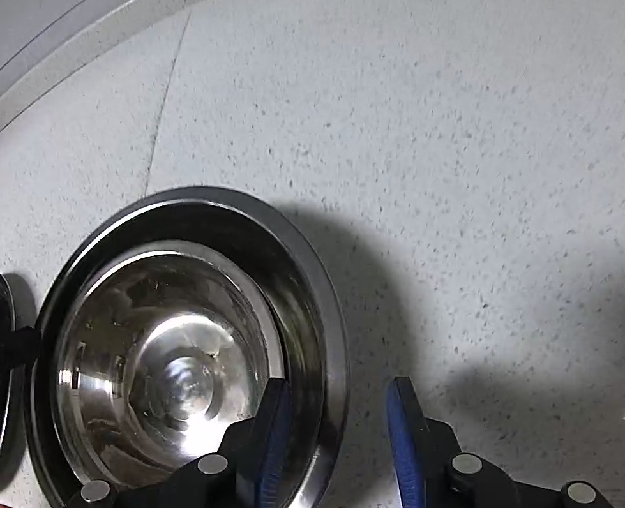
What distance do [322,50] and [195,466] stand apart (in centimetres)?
26.9

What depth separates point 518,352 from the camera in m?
0.14

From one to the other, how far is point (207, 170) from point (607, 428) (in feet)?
0.83

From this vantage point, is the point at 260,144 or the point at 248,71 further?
the point at 248,71

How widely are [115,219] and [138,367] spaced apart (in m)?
0.07

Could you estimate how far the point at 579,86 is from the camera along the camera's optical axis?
0.598ft

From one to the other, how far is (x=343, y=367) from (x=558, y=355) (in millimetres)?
89

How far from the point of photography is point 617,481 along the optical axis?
10.1cm

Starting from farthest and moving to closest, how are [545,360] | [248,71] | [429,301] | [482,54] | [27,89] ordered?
1. [27,89]
2. [248,71]
3. [482,54]
4. [429,301]
5. [545,360]

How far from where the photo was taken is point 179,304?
0.575 feet

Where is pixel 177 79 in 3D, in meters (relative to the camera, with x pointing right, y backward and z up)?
(-0.119, -0.307, 0.155)

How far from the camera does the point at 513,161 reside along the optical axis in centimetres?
17.4

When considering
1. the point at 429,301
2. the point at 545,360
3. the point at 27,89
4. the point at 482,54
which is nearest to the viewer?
the point at 545,360

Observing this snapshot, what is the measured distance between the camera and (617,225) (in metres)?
0.14

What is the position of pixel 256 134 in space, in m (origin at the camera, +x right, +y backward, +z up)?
(-0.035, -0.236, 0.075)

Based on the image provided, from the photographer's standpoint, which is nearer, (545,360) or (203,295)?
(545,360)

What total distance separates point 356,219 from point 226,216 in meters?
0.06

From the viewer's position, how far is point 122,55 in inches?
15.32

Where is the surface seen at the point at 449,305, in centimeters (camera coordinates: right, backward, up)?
(5.7, -15.5, -2.1)

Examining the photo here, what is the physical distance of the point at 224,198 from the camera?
0.540 ft

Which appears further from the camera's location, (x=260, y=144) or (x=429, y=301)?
(x=260, y=144)

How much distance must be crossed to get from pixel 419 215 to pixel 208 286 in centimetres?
10.0

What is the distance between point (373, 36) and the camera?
250mm
